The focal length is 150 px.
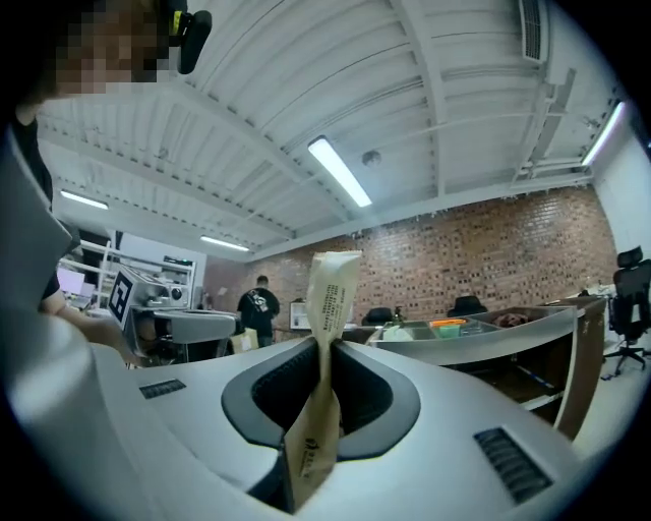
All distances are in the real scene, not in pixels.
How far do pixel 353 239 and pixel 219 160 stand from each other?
370.8 centimetres

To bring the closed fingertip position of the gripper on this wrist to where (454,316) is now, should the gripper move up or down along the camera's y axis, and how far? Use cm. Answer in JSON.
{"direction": "down", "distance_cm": 98.5}

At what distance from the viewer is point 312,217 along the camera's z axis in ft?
15.660

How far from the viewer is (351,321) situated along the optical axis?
137.20 inches

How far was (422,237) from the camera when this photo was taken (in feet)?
10.022

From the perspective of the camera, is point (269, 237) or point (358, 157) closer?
point (358, 157)

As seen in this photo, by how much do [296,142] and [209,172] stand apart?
205.4 centimetres

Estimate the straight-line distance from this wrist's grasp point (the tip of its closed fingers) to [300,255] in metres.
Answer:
5.265

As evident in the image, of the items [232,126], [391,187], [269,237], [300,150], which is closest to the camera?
[232,126]

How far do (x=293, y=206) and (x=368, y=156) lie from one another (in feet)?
8.755

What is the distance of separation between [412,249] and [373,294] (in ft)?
4.509

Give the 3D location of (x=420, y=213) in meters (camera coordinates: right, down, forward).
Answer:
(2.454, -1.107, 3.160)

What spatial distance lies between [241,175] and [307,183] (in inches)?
58.15

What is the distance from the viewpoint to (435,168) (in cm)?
242.0

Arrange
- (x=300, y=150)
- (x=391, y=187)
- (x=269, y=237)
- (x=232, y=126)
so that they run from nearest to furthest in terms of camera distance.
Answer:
(x=232, y=126)
(x=300, y=150)
(x=391, y=187)
(x=269, y=237)

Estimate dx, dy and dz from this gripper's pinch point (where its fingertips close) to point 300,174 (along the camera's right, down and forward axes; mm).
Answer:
(-313, -1691, 2607)

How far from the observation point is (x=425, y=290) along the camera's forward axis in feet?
9.160

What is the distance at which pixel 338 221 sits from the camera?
4643 millimetres

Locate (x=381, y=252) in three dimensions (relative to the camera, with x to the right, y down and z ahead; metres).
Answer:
(1.586, -0.169, 3.589)

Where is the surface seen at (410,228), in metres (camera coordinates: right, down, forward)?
(2.208, -0.743, 3.272)

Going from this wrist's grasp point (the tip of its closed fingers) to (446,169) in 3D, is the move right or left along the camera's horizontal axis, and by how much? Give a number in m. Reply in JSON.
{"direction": "right", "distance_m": 2.476}

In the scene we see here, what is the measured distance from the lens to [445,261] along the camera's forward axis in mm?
2666

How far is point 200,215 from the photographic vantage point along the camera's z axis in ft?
14.282

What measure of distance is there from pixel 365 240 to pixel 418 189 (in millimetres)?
1895

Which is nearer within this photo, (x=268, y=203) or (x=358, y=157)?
(x=358, y=157)

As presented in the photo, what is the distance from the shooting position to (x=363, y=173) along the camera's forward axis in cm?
292.9

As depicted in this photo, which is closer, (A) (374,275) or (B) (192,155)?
(B) (192,155)
